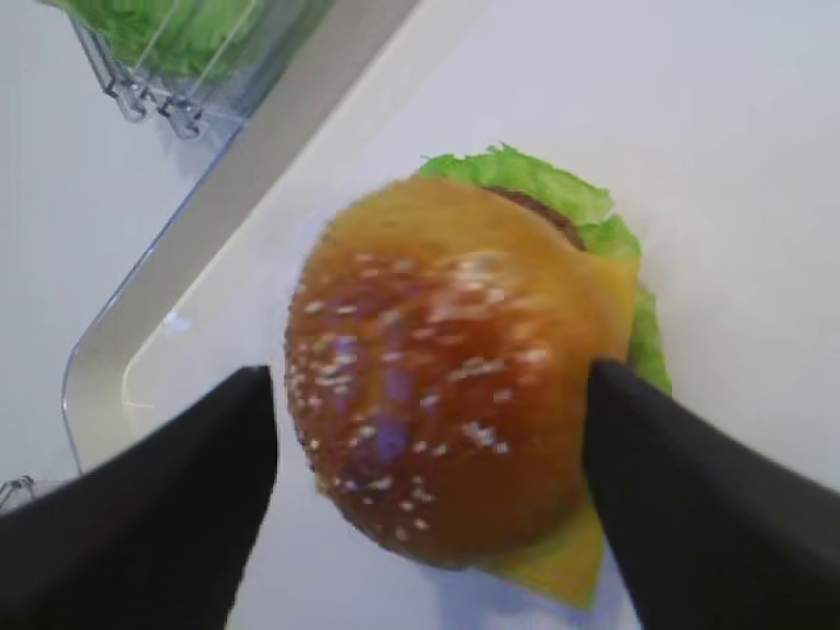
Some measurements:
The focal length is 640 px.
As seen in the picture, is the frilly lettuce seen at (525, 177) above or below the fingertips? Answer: above
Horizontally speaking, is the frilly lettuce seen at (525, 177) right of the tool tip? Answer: yes
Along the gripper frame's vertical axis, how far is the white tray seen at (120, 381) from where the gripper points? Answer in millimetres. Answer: 97 mm down
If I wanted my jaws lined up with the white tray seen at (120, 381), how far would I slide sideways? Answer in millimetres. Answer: 153 mm left
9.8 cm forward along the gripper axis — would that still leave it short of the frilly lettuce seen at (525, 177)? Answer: no
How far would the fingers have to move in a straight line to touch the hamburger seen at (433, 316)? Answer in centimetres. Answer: about 2.3 cm
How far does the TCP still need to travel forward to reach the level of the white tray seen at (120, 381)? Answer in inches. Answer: about 7.5 in
